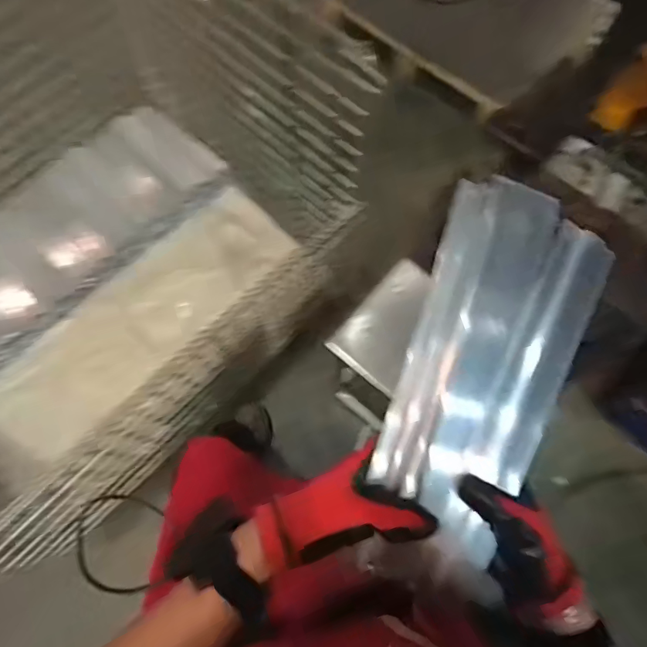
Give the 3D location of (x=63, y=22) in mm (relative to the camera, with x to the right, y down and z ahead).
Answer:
(-593, -687, 1045)

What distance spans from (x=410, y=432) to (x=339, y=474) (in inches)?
2.58

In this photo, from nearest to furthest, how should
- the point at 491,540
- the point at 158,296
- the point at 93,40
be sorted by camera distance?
the point at 491,540 < the point at 93,40 < the point at 158,296

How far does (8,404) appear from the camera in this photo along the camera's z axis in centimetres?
119.4

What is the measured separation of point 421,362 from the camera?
0.375m

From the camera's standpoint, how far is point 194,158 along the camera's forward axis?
1.354 metres

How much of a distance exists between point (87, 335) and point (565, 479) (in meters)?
1.305

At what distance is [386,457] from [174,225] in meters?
1.085

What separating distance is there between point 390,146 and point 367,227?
0.230 metres

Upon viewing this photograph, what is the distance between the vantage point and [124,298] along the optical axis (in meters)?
1.308

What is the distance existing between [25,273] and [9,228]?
0.127m

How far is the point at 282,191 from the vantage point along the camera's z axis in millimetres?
1323

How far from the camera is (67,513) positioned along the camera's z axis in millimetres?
867

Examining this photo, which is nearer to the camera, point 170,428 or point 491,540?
point 491,540

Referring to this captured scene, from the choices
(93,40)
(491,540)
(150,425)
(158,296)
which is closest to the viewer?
(491,540)

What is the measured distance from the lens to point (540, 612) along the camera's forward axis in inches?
14.57

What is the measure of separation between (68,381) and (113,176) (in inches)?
23.73

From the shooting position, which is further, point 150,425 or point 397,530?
point 150,425

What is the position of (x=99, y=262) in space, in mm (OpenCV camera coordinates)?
(-609, -165, 1246)

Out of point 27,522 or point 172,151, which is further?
point 172,151

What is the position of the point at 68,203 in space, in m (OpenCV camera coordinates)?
(-0.731, -0.344, 1.311)

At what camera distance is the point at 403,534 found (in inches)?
12.85

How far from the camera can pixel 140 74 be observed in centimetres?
121.2
